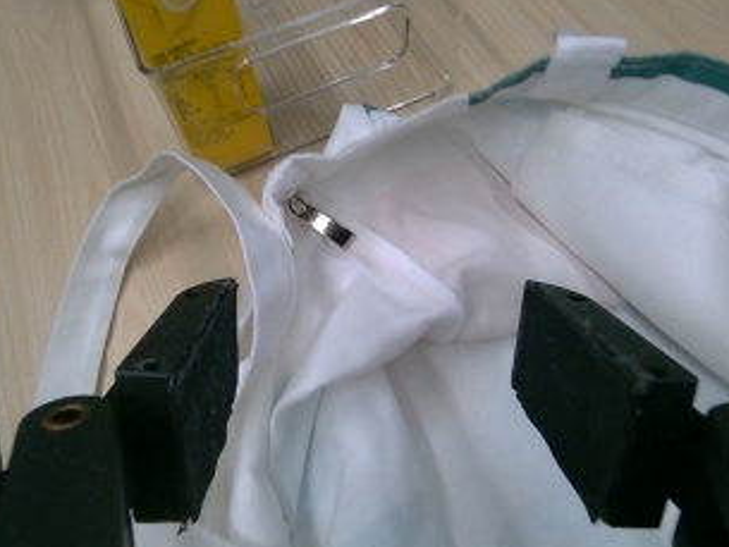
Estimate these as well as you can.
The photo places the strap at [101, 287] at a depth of 24 centimetres.
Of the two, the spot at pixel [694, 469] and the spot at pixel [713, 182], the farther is the spot at pixel [713, 182].
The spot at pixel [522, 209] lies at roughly 25 centimetres from the camera.
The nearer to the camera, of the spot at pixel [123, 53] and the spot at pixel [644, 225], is the spot at pixel [644, 225].
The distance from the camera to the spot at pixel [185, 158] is 21 centimetres.
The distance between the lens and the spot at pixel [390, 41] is 32 centimetres.
